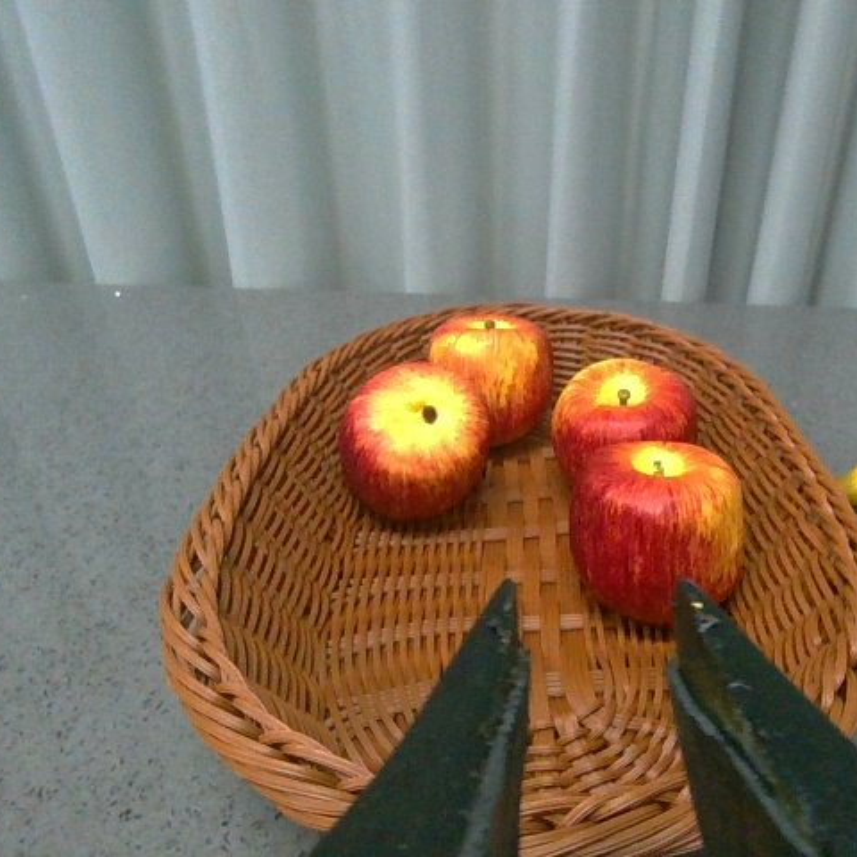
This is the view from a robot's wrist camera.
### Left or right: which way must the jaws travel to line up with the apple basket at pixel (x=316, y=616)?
The apple basket? left.

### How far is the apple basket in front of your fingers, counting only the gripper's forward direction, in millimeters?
Approx. 131 mm.

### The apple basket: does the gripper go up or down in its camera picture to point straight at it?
Should be down.

